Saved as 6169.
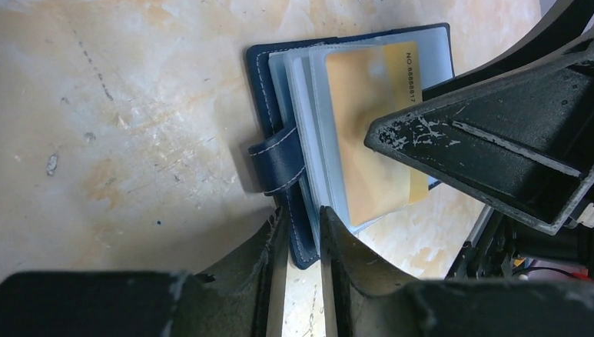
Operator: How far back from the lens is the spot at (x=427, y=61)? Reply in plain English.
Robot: It's about 20.0 cm away.
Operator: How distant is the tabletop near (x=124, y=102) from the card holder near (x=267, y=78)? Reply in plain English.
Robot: Just about 5.6 cm.
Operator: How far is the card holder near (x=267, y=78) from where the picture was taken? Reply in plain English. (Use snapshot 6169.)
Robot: It's about 13.9 cm away.
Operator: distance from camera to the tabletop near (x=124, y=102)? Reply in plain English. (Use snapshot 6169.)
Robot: Depth: 10.9 cm.
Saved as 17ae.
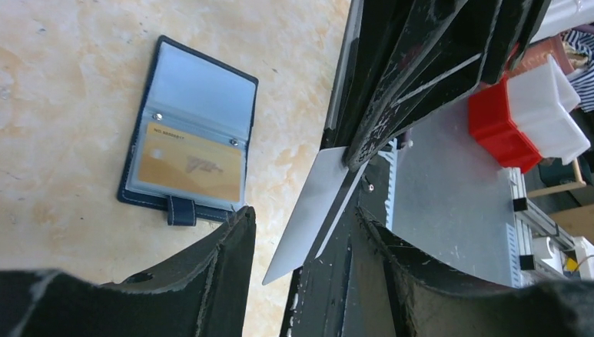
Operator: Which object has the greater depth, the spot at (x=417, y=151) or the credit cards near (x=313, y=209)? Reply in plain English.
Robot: The spot at (x=417, y=151) is further away.
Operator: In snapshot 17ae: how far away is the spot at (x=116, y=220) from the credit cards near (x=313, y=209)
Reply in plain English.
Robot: Best guess: 16.0 cm.
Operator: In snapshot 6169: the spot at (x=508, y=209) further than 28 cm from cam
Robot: No
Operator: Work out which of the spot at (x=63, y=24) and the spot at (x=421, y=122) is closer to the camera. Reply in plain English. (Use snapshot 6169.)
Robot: Going with the spot at (x=63, y=24).
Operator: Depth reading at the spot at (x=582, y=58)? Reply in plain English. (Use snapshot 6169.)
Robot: That's 10.8 cm.
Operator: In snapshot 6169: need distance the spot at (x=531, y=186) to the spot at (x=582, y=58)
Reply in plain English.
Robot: approx 4.9 cm
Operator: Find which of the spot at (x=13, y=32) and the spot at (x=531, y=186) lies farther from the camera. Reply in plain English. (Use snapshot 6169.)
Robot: That's the spot at (x=531, y=186).
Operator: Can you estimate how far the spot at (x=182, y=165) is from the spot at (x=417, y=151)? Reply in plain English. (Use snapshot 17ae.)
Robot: About 37.8 cm, straight-line.
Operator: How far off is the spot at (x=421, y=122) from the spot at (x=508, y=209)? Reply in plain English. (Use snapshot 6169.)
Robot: approx 4.8 cm
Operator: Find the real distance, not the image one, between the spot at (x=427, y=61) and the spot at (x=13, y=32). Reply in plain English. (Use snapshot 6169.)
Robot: Roughly 19.3 cm.
